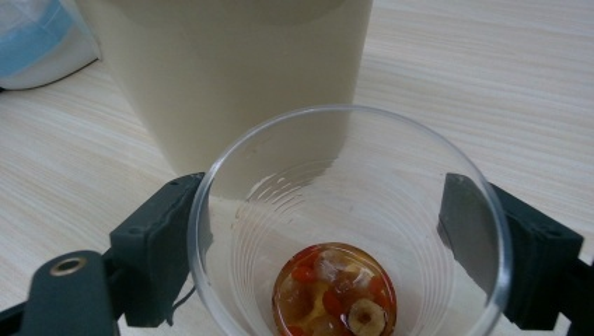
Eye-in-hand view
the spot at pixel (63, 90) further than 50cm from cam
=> no
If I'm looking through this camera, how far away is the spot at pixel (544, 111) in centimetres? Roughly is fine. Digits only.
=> 22
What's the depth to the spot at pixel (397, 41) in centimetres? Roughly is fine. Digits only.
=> 29
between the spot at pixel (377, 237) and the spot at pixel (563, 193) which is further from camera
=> spot at pixel (563, 193)
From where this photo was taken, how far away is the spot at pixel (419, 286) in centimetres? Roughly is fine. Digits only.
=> 12
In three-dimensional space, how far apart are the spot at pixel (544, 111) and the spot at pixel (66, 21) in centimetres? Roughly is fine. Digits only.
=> 38
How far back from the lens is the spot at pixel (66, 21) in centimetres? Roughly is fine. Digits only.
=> 26
